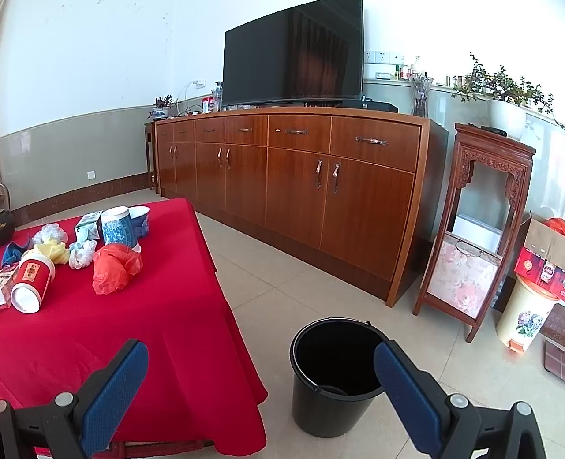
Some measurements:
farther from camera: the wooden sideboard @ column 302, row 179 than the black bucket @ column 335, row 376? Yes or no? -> yes
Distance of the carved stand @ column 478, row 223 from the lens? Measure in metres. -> 0.935 meters
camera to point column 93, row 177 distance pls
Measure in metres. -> 2.334 meters
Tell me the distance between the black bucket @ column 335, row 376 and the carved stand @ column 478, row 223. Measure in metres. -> 0.862 meters
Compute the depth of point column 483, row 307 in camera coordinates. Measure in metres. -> 0.796 meters
